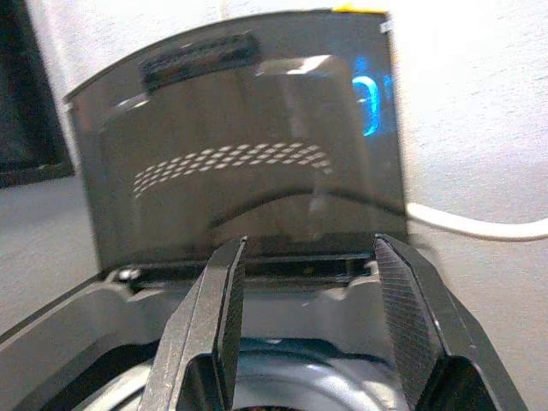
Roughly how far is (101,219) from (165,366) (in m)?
0.496

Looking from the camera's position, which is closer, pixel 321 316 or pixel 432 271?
pixel 432 271

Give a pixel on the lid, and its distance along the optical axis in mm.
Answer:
(256,154), 410 mm

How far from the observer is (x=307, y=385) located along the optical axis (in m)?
0.420

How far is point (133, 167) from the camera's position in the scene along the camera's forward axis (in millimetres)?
469

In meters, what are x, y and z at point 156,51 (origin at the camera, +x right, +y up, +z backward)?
(-0.141, 0.179, -0.412)

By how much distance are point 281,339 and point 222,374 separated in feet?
1.267

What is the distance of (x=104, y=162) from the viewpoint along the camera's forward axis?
0.483 m

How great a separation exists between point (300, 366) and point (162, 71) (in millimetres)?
398

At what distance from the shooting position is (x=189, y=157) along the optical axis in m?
0.439

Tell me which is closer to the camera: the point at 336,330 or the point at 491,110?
the point at 336,330

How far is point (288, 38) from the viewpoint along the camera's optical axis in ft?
1.189

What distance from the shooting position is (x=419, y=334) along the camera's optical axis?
0.076 metres

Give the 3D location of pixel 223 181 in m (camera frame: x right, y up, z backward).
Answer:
(-0.064, 0.025, -0.432)

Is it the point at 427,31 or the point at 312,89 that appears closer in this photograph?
the point at 312,89

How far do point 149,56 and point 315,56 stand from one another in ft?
0.667

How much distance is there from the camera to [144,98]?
43.7 cm

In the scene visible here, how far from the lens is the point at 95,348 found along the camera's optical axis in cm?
46.2
